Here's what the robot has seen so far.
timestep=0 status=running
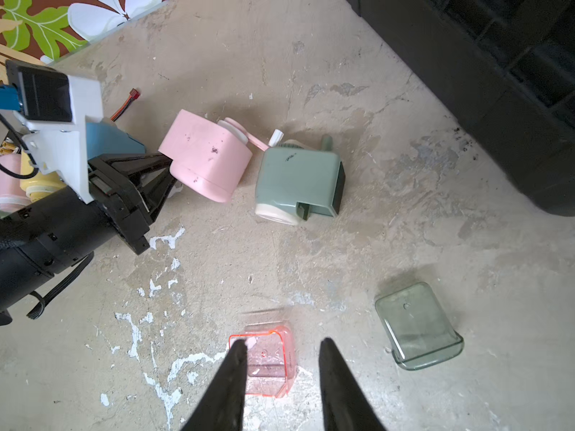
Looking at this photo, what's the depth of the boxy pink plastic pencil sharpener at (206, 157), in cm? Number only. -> 24.4
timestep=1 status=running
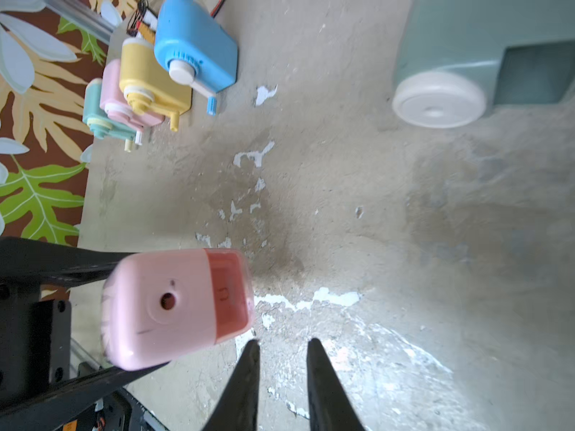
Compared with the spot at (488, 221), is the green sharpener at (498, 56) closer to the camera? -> Yes.
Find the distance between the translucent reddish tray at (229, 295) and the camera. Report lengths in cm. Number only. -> 15.1
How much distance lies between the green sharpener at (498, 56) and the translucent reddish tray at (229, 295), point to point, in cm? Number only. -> 17.8
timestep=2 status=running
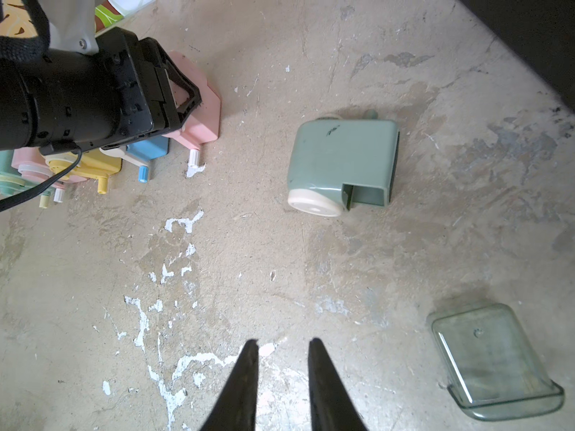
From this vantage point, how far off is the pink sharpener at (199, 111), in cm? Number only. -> 26.6
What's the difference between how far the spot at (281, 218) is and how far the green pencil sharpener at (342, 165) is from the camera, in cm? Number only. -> 7.3
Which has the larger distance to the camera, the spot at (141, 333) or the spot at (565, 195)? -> spot at (141, 333)
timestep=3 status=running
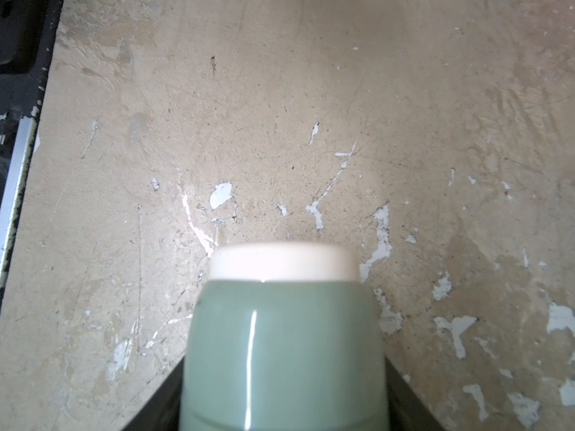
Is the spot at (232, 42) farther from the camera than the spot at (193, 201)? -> Yes.
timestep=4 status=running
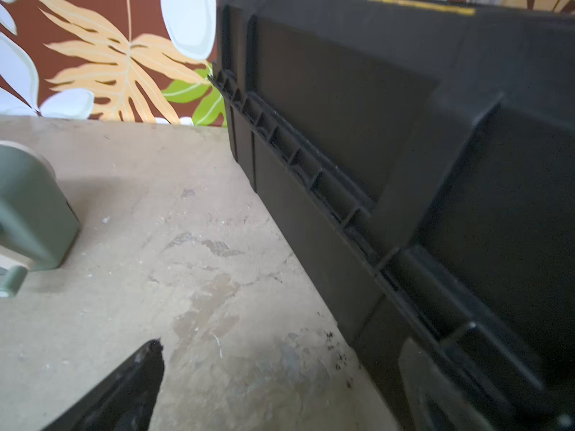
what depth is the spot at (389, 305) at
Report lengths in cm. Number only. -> 11.2
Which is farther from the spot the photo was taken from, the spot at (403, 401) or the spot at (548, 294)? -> spot at (403, 401)
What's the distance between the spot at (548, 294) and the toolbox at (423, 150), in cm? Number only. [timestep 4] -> 4.7
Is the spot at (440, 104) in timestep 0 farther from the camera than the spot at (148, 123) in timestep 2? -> Yes.
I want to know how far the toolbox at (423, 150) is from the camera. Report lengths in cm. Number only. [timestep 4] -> 7.9
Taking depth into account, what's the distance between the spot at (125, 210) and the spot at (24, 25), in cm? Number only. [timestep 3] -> 15.4
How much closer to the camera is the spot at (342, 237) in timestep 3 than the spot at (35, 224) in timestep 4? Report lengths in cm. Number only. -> 3.7
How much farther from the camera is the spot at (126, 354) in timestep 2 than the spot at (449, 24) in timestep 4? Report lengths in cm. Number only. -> 20.5
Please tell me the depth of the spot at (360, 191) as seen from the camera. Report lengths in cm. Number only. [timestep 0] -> 26.4
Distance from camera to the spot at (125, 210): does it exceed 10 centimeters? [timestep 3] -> Yes.
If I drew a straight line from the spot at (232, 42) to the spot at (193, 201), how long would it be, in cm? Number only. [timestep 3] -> 11.5
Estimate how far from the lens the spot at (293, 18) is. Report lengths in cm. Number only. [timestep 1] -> 26.1
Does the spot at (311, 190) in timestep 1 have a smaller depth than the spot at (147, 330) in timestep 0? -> Yes.
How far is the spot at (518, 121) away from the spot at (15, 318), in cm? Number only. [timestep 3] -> 32.6
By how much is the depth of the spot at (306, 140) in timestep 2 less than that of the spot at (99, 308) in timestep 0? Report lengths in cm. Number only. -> 14.4
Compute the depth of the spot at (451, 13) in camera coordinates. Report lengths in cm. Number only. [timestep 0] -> 16.6
